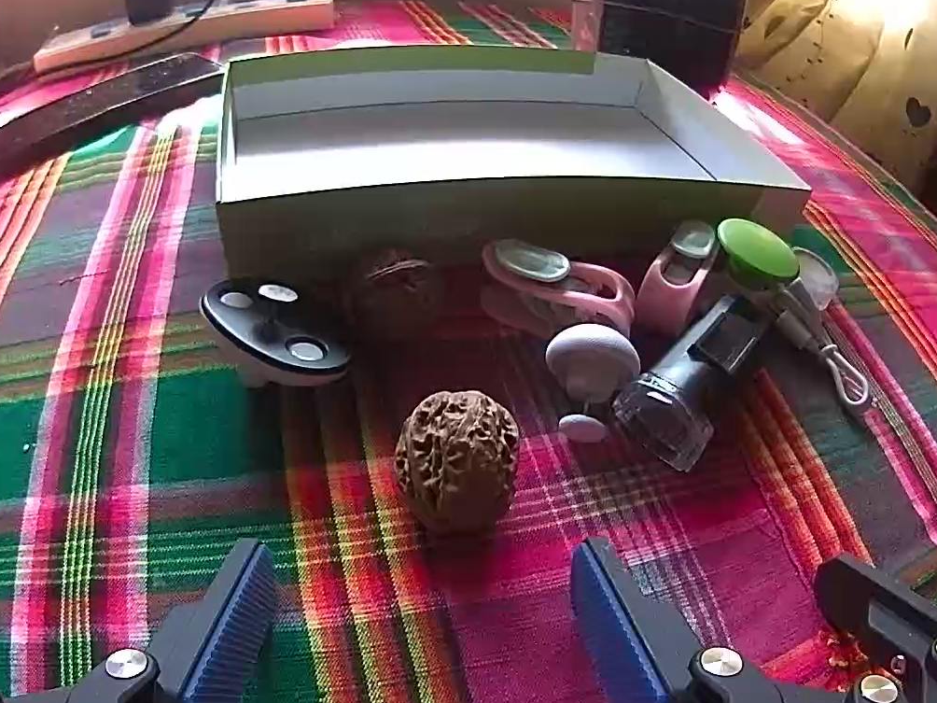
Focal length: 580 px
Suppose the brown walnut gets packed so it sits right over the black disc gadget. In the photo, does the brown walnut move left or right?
Left.
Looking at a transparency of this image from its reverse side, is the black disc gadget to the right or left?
Right.
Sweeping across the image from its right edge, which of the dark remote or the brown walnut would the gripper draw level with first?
The brown walnut.
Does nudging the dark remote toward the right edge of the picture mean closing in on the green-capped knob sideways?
Yes.
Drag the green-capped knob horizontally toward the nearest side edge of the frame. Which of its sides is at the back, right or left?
Left.
